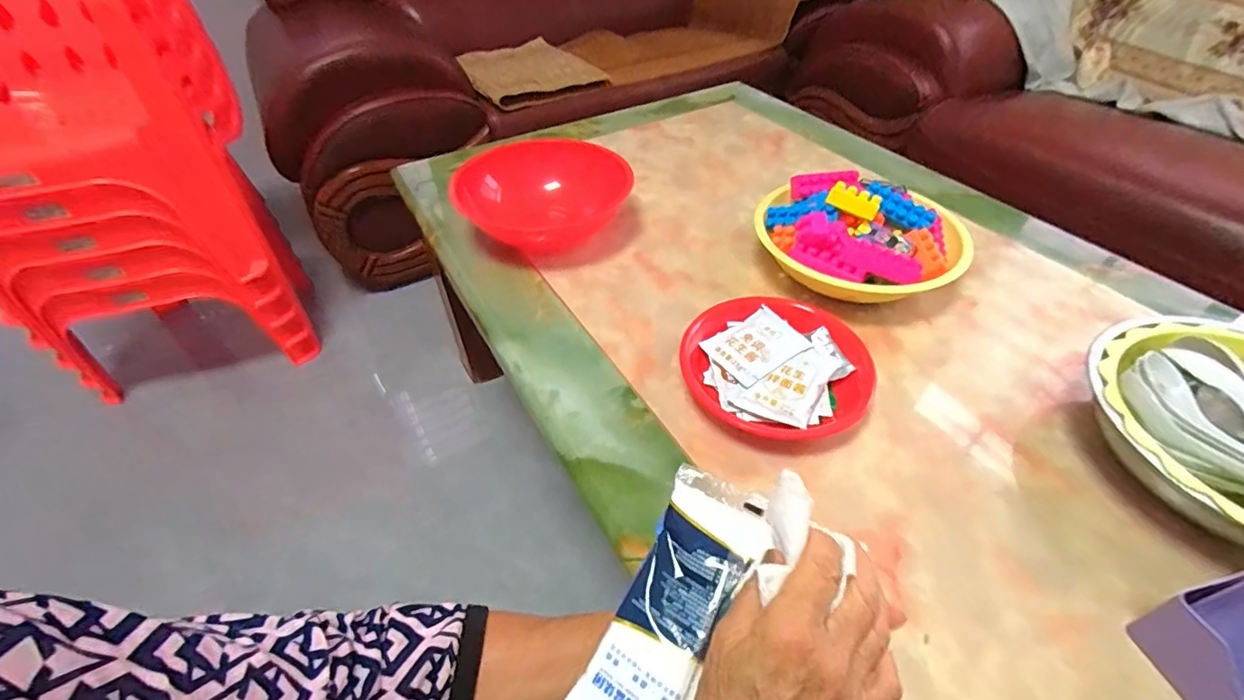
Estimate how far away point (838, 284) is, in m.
0.619
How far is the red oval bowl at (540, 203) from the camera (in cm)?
77.2
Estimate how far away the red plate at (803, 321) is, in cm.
56.0
